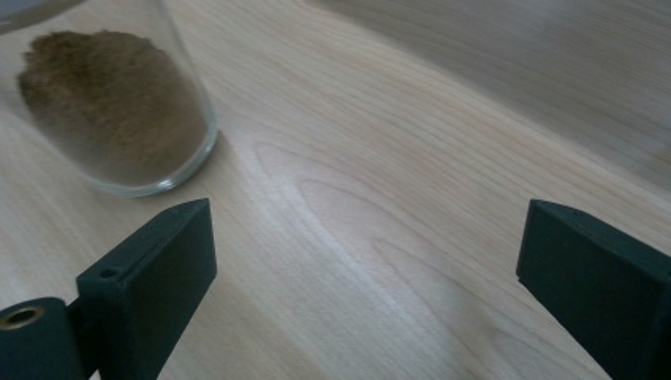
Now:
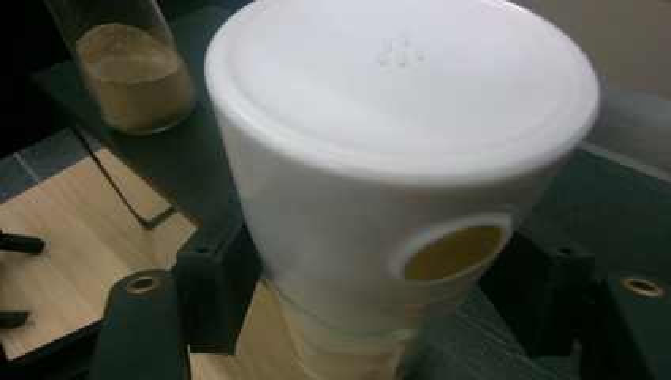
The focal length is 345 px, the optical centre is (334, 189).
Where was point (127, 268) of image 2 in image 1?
out of view
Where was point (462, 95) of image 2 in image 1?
out of view
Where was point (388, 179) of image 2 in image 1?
out of view
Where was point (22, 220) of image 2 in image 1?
out of view
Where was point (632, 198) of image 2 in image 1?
out of view
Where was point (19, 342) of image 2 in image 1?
out of view
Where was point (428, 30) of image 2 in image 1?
out of view
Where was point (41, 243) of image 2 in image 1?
out of view
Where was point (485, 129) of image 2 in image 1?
out of view
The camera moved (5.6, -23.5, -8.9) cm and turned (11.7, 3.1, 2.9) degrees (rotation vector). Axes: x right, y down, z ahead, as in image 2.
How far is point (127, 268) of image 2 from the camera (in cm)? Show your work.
In image 1: out of view, so can't triangulate
Depth by eye ~ 38.0 cm
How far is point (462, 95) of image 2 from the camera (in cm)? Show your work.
In image 1: out of view, so can't triangulate
Depth by eye ~ 5.2 cm
